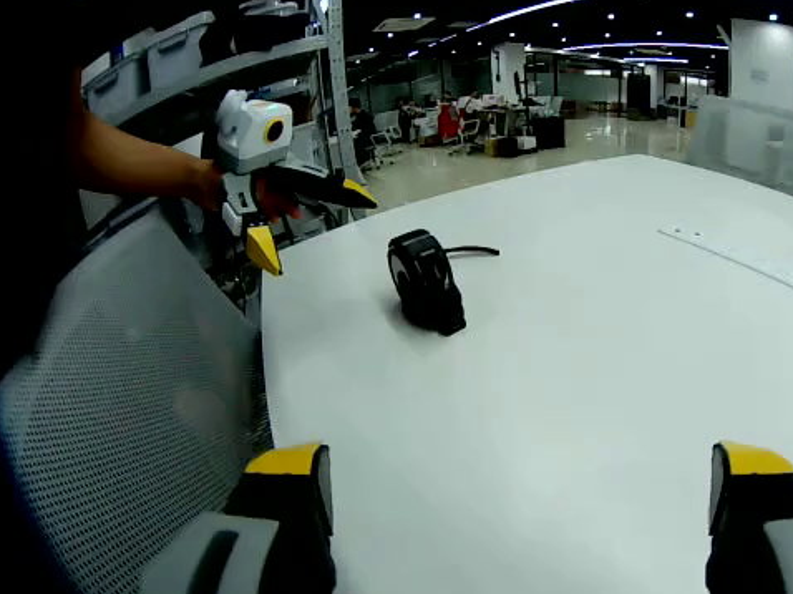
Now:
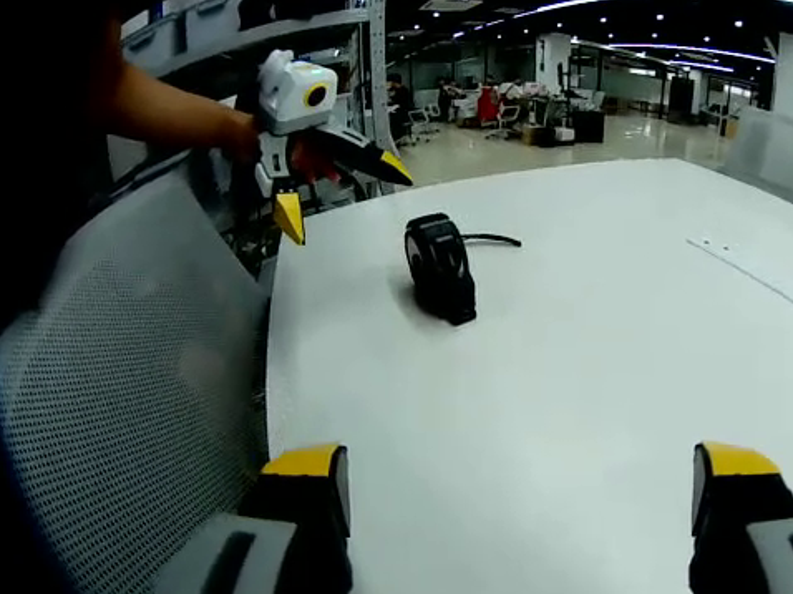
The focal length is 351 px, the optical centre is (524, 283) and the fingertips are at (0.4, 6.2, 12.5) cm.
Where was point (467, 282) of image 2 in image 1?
[453, 293]
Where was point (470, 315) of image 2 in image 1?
[460, 324]
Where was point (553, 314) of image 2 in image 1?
[538, 315]
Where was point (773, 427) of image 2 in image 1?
[769, 405]
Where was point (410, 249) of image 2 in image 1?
[395, 267]
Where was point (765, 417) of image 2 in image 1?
[759, 396]
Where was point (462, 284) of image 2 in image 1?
[448, 295]
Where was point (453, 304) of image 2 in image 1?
[442, 315]
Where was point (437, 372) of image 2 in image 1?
[428, 384]
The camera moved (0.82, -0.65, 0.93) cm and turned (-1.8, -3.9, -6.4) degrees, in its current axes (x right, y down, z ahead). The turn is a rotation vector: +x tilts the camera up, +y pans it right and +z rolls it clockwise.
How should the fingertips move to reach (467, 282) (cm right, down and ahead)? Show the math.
In image 1: (453, 293)
Lens distortion: small
Without the rotation = (453, 293) rotated by (1.8, 3.9, 6.4) degrees = (477, 275)
Disparity in x = 477 - 467 = 10 px
Pixels from centre = 477 - 524 = -47 px
Depth = (focal length * move right - pixels from centre * move ahead) / disparity = (351 * 0.82 - (-47) * 0.93) / 10 = (287.82 - (-43.71)) / 10 = 331.53 / 10 = 33.2 cm
Right of the camera = (x - centre x) * depth / focal length = (467 - 524) * 33.2 / 351 = -5.4 cm
Down from the camera = (y - centre y) * depth / focal length = (282 - 283) * 33.2 / 351 = -0.1 cm
From the fingertips = (right, down, depth) - fingertips = (-5.4, -0.1, 33.2) - (0.4, 6.2, 12.5) = (-5.8, -6.3, 20.7) cm
Between the fingers? no
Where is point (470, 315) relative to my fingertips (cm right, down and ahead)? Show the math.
In image 1: (460, 324)
Lens distortion: too large to triangulate
Depth ~ 33.2 cm
Right of the camera = (x - centre x) * depth / focal length = (470 - 524) * 33.2 / 351 = -5.1 cm
Down from the camera = (y - centre y) * depth / focal length = (315 - 283) * 33.2 / 351 = 3.0 cm
From the fingertips = (right, down, depth) - fingertips = (-5.1, 3.0, 33.2) - (0.4, 6.2, 12.5) = (-5.5, -3.2, 20.7) cm
Between the fingers? no
